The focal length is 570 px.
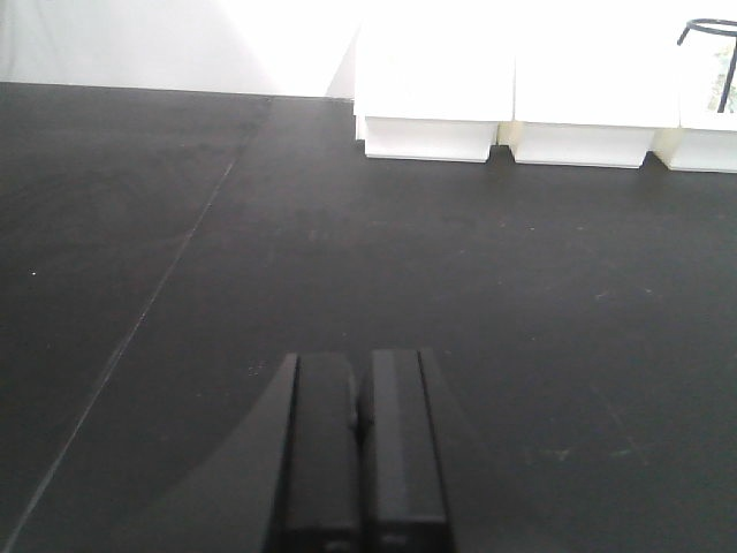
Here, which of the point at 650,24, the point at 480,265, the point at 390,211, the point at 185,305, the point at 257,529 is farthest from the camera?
the point at 650,24

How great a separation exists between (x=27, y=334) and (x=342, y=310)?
7.66 inches

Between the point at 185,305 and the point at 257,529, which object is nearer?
the point at 257,529

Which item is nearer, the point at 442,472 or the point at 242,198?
the point at 442,472

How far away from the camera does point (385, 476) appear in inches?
3.06

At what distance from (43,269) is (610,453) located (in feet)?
1.260

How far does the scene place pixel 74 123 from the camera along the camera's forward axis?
0.661 meters

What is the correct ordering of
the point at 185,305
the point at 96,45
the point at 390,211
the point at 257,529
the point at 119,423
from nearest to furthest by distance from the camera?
1. the point at 257,529
2. the point at 119,423
3. the point at 185,305
4. the point at 390,211
5. the point at 96,45

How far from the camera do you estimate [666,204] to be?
1.736 feet

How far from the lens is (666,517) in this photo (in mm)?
262

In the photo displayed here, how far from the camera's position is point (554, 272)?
1.400 ft

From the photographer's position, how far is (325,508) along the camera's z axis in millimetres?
74

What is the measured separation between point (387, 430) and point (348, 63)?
2.391 feet

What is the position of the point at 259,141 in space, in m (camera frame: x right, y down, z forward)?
(-0.111, -0.123, 0.636)

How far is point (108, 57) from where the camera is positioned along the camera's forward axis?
2.537 feet

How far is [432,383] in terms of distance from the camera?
10.1cm

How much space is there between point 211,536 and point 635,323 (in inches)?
14.77

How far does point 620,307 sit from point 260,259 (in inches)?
10.16

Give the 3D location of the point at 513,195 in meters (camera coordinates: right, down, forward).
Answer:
(0.144, -0.052, 0.534)

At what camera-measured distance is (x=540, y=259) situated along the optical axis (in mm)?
442

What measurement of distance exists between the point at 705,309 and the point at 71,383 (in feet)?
1.340

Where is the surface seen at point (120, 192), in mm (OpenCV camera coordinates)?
(-216, -52, 516)

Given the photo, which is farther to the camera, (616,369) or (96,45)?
(96,45)
